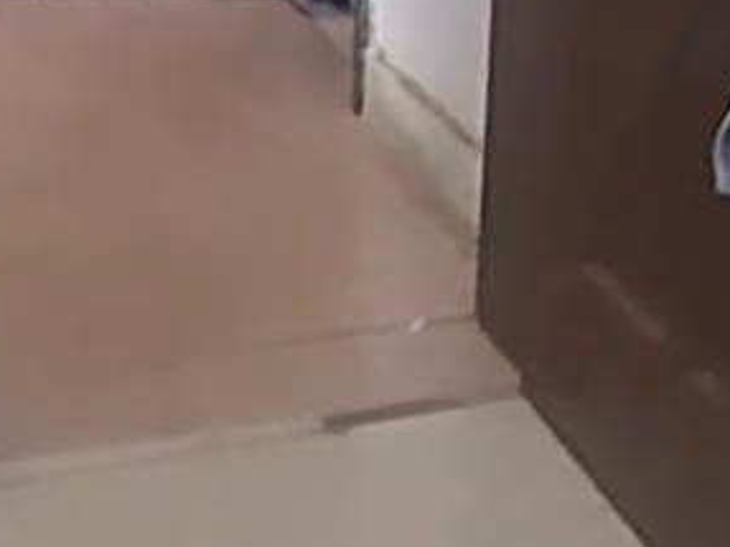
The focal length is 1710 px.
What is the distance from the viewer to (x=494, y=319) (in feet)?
7.304

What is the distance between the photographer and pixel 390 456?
221.5 cm

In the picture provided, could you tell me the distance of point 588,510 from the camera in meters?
2.010

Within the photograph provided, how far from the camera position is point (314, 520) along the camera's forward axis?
2.061 metres

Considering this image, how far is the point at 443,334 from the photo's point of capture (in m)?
2.633

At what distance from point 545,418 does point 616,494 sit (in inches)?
8.46

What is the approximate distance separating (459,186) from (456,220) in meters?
0.056

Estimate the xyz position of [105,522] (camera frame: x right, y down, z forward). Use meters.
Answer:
(-0.316, 0.304, 2.067)

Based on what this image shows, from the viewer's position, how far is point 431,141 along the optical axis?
2875 mm

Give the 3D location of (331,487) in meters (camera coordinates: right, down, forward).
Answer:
(-0.041, 0.266, 2.123)

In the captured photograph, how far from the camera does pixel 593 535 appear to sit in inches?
76.68

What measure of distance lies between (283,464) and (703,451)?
653 mm

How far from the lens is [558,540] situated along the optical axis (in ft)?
6.436

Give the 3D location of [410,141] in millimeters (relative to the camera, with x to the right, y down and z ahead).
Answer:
(78, -227, 2945)

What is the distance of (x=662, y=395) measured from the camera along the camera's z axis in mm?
2017
